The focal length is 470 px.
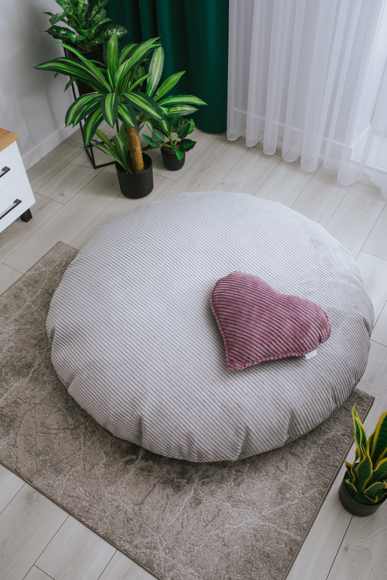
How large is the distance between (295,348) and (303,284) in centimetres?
29

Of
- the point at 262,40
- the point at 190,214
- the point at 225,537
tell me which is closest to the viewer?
the point at 225,537

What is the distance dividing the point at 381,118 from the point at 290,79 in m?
0.47

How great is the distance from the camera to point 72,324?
64.3 inches

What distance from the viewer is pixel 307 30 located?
213 cm

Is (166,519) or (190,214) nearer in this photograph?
(166,519)

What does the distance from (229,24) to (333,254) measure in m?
1.30

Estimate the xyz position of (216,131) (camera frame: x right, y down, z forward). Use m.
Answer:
(0.13, -0.92, 2.70)

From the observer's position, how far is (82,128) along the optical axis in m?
2.06

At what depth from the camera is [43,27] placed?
2.34 m

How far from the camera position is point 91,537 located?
1.45 metres

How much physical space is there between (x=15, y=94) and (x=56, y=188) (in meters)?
0.49

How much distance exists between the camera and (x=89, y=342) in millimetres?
1568

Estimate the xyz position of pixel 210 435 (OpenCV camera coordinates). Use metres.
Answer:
(0.05, 0.44, 1.41)

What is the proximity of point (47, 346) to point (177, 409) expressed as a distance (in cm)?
71

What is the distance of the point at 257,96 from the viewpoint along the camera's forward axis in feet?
8.11

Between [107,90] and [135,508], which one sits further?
[107,90]

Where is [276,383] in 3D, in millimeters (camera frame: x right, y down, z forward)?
(257, 290, 1439)

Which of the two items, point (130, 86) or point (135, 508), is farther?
point (130, 86)

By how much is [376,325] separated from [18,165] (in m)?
1.67

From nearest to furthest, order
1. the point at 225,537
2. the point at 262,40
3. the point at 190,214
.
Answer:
the point at 225,537 < the point at 190,214 < the point at 262,40

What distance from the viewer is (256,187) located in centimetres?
244

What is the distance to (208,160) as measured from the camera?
258cm
